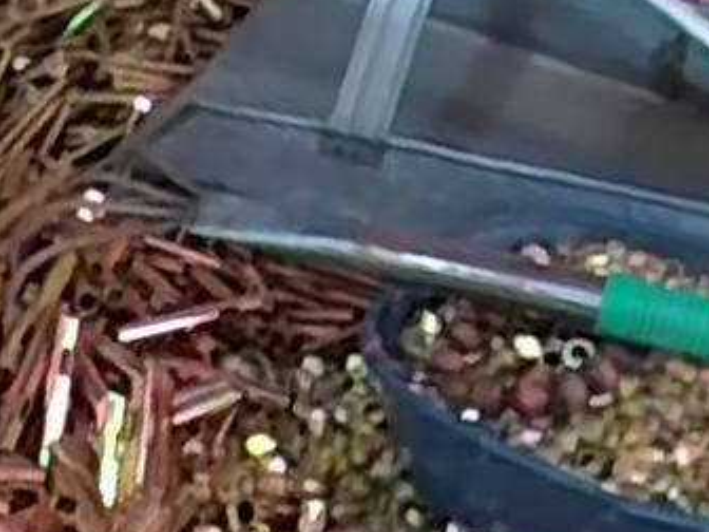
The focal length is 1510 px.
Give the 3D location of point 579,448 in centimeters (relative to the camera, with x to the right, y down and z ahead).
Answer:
(9.2, 7.5, 63.9)

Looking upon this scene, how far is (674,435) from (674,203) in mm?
210

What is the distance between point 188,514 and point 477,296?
0.525 feet

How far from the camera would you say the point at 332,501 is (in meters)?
0.69

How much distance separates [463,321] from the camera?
68.7cm

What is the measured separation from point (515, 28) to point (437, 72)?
6.4 centimetres

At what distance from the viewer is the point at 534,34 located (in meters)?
1.10

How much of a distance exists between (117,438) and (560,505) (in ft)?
0.63

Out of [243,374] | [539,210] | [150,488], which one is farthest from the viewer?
[539,210]

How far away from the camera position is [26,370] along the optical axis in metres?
0.68

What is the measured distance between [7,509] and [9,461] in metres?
0.02

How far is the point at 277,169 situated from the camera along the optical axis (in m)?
0.88

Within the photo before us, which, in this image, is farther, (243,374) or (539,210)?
(539,210)

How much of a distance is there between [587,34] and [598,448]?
0.52 meters

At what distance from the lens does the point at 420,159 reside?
846 millimetres

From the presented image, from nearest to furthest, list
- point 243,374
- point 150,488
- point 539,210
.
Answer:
1. point 150,488
2. point 243,374
3. point 539,210

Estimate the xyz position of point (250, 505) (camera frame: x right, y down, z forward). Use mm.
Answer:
(-46, 105, 665)

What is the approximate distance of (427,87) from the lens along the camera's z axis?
1.11 m

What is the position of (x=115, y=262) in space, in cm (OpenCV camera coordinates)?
(-12.0, -0.1, 75.1)

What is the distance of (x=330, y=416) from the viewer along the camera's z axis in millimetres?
724

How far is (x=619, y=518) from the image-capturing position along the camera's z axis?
0.62 m

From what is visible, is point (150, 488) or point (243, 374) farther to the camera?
point (243, 374)
